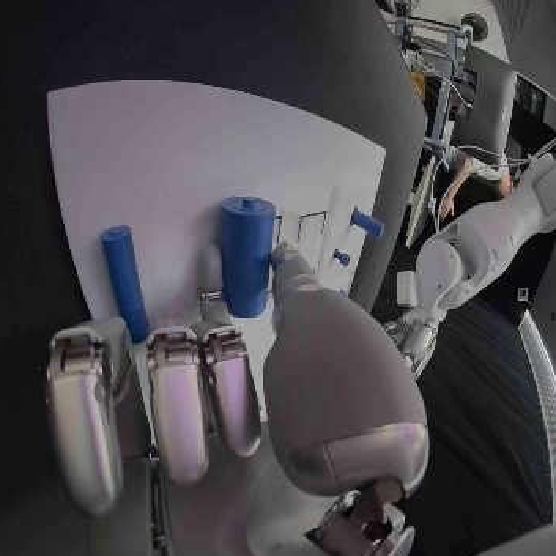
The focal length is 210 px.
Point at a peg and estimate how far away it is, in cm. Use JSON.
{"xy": [246, 255], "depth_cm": 12.0}
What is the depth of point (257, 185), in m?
0.140
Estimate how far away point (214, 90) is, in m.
0.092
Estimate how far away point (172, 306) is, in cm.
12.9
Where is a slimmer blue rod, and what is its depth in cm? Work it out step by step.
Pixel: (125, 281)
Edge pixels: (113, 227), (137, 344)
Apparent span = √((137 - 113)² + (344 - 227)²) = 119 px
Real span ≈ 5.1 cm
Distance from the camera = focal length × real span / apparent span = 210 × 5.1 / 119 = 9.0 cm
